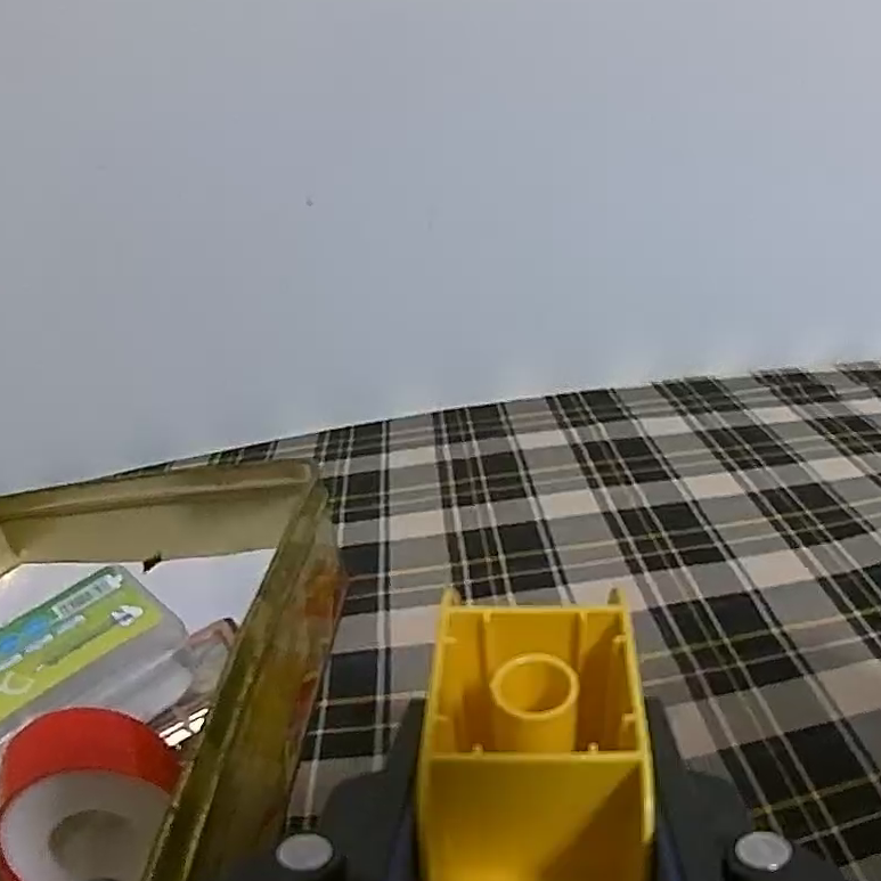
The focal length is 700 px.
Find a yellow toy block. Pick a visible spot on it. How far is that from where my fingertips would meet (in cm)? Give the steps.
Where the fingertips would meet: pixel (532, 727), depth: about 13.1 cm
Yellow toy block: pixel (537, 767), depth: about 9.5 cm
Ahead = object depth - fingertip depth = 9.5 - 13.1 = -3.6 cm
Right of the fingertips: about 0.1 cm
Down from the fingertips: about -0.4 cm
Total distance = sqrt(ahead^2 + right^2 + down^2) = sqrt((-3.6)^2 + 0.1^2 + (-0.4)^2) = 3.6 cm
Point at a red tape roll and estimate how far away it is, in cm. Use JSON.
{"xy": [79, 790], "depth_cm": 12.4}
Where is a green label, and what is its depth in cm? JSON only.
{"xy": [57, 667], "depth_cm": 15.7}
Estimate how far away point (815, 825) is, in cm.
17.1
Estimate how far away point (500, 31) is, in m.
0.303
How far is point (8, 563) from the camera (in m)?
0.277
